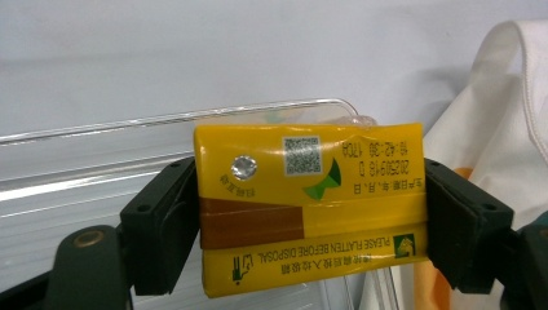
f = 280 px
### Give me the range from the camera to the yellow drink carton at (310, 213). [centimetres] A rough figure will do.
about 8 cm

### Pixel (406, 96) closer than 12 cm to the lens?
nope

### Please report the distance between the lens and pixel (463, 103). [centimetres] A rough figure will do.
about 20 cm

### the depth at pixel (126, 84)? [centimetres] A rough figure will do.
about 17 cm

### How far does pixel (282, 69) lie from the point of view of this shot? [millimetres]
about 196 mm

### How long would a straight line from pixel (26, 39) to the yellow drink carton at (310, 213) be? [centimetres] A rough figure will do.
about 19 cm

